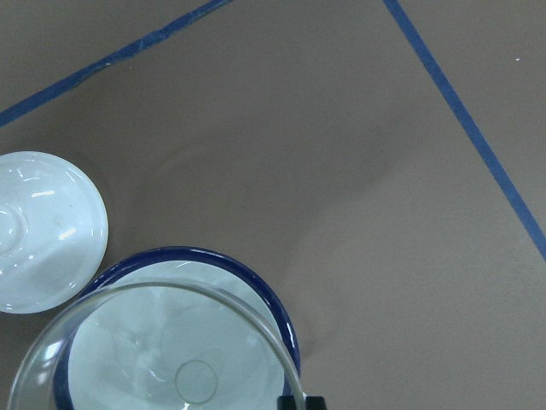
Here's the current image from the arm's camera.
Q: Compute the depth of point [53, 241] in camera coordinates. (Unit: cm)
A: 25.4 centimetres from the camera.
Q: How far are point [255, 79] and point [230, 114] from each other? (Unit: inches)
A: Best guess: 1.2 inches.
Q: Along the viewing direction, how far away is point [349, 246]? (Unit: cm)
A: It's 27.9 centimetres away.
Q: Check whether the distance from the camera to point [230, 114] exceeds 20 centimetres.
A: yes
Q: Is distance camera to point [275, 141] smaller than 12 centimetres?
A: no
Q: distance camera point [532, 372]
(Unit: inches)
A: It's roughly 10.9 inches from the lens.
